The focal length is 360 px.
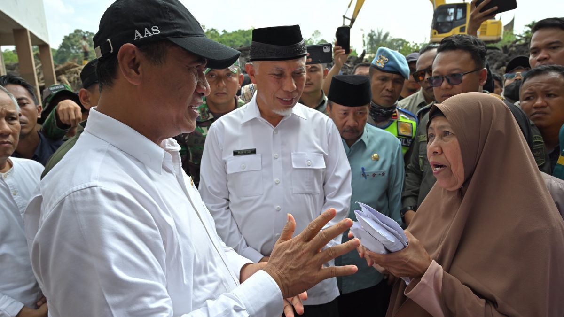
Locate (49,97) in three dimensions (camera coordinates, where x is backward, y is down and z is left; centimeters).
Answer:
(-405, -68, 261)

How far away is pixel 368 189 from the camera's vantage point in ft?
10.3

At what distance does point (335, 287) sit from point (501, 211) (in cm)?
129

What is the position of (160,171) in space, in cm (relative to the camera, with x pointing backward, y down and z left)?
(-143, 5, 48)

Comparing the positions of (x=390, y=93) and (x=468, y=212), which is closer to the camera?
(x=468, y=212)

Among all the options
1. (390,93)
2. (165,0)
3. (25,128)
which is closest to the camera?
(165,0)

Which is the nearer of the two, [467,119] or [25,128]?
[467,119]

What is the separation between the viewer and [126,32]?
1276 mm

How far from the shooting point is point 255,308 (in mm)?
1267

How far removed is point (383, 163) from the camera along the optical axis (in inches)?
125

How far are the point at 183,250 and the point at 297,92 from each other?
5.82 feet

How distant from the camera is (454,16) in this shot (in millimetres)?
11852

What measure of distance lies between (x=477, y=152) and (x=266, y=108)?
1.50 m

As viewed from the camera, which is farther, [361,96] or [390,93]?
[390,93]

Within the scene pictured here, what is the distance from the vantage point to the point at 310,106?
178 inches

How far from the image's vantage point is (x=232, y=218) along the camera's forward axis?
2.73 m

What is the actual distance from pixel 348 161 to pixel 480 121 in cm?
133

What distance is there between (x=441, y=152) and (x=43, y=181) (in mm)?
1933

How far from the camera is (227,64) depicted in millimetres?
1444

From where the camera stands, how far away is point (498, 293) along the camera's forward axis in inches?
70.4

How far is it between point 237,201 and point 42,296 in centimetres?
138

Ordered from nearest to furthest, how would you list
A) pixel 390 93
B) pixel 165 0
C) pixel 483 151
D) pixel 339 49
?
pixel 165 0 → pixel 483 151 → pixel 390 93 → pixel 339 49

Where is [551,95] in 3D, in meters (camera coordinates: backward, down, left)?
(-2.94, -0.52, -2.19)
